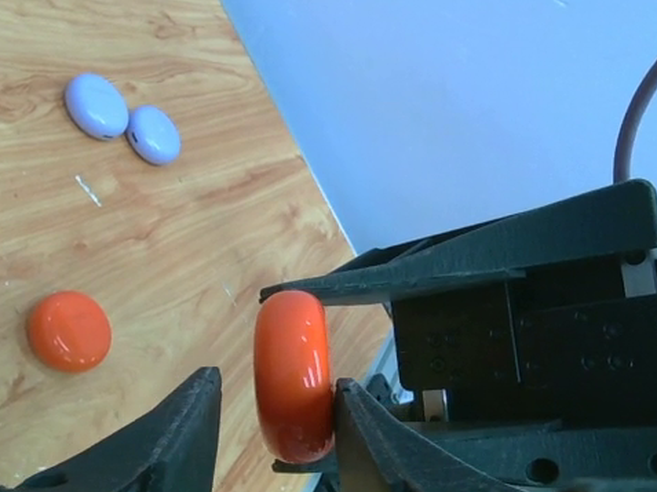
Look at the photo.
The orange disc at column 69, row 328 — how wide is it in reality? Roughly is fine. 5 cm
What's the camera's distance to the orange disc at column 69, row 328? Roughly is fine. 31 cm
